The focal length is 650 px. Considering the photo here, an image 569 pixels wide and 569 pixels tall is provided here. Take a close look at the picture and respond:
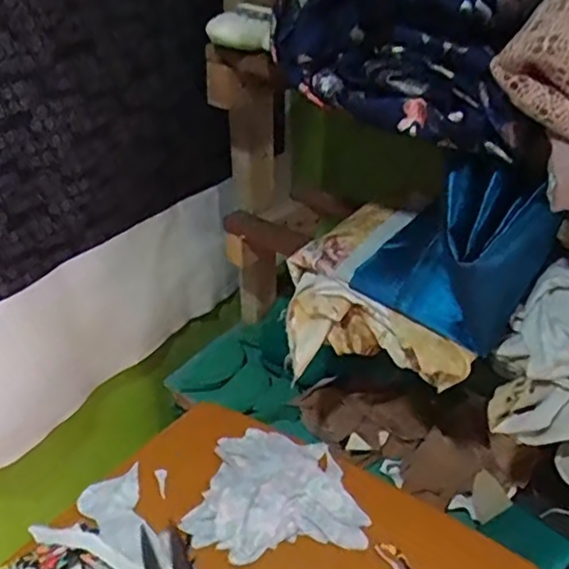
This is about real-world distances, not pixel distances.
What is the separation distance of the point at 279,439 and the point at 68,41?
0.541 metres

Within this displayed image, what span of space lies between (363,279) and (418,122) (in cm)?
18.8

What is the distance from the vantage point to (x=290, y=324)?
0.813m

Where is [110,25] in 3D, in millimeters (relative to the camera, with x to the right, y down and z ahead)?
(-215, -321, 814)

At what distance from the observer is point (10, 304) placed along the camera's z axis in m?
0.856

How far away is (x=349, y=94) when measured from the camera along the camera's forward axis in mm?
684

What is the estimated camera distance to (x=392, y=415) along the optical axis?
0.940 metres

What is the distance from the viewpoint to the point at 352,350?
798 millimetres

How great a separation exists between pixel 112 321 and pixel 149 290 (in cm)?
8.0

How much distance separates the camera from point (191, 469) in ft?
2.629

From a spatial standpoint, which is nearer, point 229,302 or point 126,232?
point 126,232

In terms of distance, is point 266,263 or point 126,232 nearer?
point 126,232

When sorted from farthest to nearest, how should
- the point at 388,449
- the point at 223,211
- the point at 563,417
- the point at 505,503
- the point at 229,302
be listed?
1. the point at 229,302
2. the point at 223,211
3. the point at 388,449
4. the point at 505,503
5. the point at 563,417

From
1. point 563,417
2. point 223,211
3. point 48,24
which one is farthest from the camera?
point 223,211

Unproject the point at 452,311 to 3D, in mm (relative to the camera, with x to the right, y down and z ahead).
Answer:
(182, 29, 698)

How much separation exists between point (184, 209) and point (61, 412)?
358 mm

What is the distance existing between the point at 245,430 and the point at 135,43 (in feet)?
1.694

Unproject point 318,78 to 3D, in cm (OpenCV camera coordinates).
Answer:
(3.6, -21.8, 68.7)

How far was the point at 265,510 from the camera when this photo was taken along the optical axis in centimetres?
71.7

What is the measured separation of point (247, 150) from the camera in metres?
1.010

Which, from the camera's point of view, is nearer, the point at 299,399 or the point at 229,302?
the point at 299,399

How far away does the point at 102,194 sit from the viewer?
888mm

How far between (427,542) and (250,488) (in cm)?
19.9
